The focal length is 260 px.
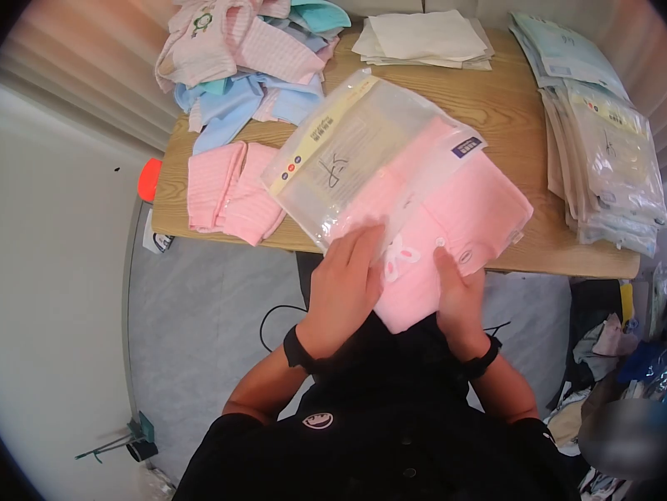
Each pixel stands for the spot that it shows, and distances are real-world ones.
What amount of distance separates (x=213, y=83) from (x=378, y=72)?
14.13 inches

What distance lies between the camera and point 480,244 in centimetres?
27.0

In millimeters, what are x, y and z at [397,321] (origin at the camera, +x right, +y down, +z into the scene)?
(81, 92, 313)

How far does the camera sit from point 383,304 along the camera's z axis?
0.321 meters

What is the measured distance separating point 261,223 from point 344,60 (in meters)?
0.401

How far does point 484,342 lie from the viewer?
26.6cm

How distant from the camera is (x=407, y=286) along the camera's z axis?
314mm

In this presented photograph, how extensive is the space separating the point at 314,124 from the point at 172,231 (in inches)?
16.14

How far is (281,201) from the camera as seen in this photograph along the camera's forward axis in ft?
1.349

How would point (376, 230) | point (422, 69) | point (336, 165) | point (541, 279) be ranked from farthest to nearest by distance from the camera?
point (541, 279) > point (422, 69) > point (336, 165) > point (376, 230)

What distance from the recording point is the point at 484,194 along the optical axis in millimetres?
263

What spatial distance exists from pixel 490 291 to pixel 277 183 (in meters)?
0.993

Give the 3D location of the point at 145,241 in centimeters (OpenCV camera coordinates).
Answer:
(-149.8, -5.6, 163.1)

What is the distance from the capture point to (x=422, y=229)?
0.314 meters

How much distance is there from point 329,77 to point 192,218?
0.410 metres

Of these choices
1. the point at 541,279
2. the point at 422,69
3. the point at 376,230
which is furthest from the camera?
the point at 541,279

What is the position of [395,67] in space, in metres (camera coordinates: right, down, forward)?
(0.126, -0.377, 0.419)

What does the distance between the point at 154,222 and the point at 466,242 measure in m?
0.678

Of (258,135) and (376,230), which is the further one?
(258,135)

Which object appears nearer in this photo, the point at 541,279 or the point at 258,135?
the point at 258,135

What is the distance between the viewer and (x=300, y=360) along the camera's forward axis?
11.65 inches

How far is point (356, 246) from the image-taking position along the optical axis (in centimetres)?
28.8
